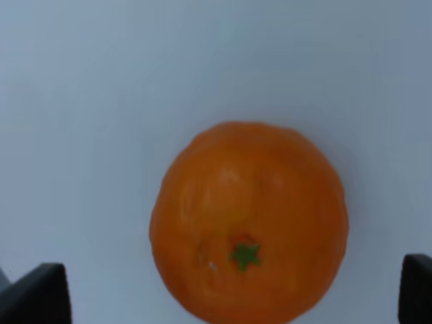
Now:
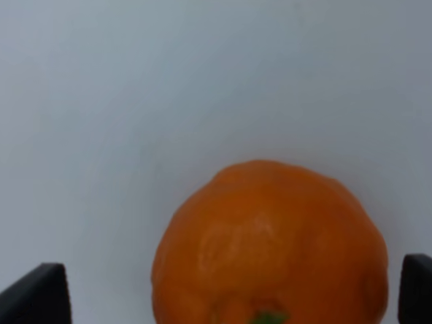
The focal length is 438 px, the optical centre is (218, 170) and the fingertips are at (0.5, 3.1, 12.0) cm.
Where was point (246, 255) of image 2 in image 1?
[217, 201]
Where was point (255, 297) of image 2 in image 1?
[230, 235]
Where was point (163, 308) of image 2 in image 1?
[161, 256]
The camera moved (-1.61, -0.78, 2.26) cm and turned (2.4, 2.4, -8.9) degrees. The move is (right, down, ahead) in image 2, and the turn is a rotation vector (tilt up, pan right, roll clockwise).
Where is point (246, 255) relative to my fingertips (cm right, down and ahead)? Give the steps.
Same point in image 1: (217, 201)
Lens distortion: small
Without the rotation = (217, 201) rotated by (-2.4, -2.4, 8.9) degrees = (192, 218)
Shift in x = 192 - 246 = -54 px
Pixels from centre = 192 - 218 = -26 px
Depth = (focal length * move right - pixels from centre * move ahead) / shift = (438 * (-1.61) - (-26) * 2.26) / (-54) = (-705.18 - (-58.76)) / (-54) = -646.42 / (-54) = 12.0 cm
Right of the camera = (x - centre x) * depth / focal length = (246 - 218) * 12.0 / 438 = 0.8 cm
Down from the camera = (y - centre y) * depth / focal length = (255 - 170) * 12.0 / 438 = 2.3 cm
Offset = (right, down, depth) - fingertips = (0.8, 2.3, 12.0) - (0.5, 3.1, 12.0) = (0.3, -0.8, 0.0) cm
Between the fingers? yes
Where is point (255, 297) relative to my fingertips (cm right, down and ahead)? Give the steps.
Same point in image 1: (230, 235)
Lens distortion: small
Without the rotation = (230, 235) rotated by (-2.4, -2.4, 8.9) degrees = (200, 253)
Shift in x = 200 - 255 = -55 px
Pixels from centre = 200 - 218 = -18 px
Depth = (focal length * move right - pixels from centre * move ahead) / shift = (438 * (-1.61) - (-18) * 2.26) / (-55) = (-705.18 - (-40.68)) / (-55) = -664.5 / (-55) = 12.1 cm
Right of the camera = (x - centre x) * depth / focal length = (255 - 218) * 12.1 / 438 = 1.0 cm
Down from the camera = (y - centre y) * depth / focal length = (297 - 170) * 12.1 / 438 = 3.5 cm
Offset = (right, down, depth) - fingertips = (1.0, 3.5, 12.1) - (0.5, 3.1, 12.0) = (0.5, 0.4, 0.1) cm
Between the fingers? yes
